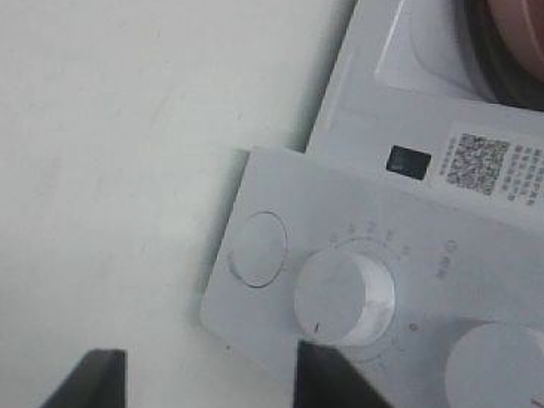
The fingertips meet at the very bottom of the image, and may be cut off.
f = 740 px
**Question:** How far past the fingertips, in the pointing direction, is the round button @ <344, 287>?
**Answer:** 0.155 meters.

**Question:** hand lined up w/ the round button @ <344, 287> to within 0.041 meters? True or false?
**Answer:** false

